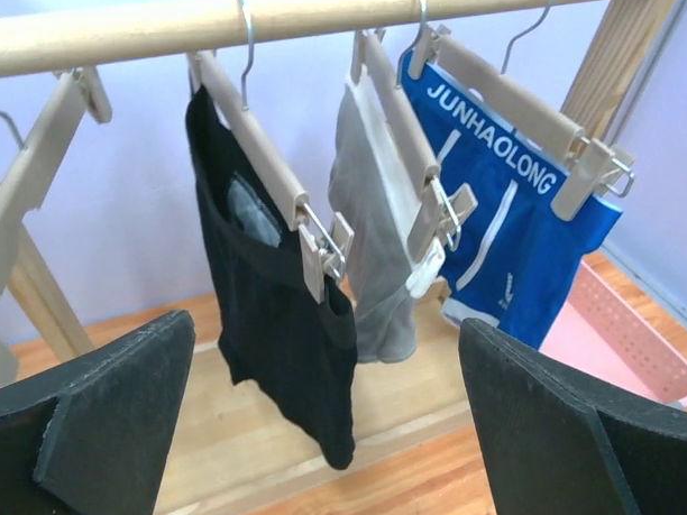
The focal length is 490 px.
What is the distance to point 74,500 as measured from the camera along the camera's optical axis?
0.080m

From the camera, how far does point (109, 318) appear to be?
79.6 centimetres

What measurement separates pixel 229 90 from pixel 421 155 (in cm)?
14.4

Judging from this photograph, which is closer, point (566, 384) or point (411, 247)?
point (566, 384)

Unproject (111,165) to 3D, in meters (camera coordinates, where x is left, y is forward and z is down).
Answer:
(0.306, 0.623, -0.121)

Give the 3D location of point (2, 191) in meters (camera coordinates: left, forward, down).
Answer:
(0.188, 0.256, -0.037)

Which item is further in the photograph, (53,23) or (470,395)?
(53,23)

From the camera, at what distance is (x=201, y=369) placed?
0.727 meters

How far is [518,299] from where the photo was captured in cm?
38.0

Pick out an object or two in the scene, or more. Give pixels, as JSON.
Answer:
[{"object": "unused clip hanger", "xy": [6, 226]}]

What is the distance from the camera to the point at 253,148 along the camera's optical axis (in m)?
0.316

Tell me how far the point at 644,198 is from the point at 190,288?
883 millimetres

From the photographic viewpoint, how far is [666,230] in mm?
947

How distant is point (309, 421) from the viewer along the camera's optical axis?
41.3cm

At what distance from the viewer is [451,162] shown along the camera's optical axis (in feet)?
1.613

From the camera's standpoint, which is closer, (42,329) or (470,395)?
(470,395)

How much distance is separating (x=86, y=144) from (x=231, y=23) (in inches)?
16.33

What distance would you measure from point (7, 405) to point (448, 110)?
47.0 centimetres
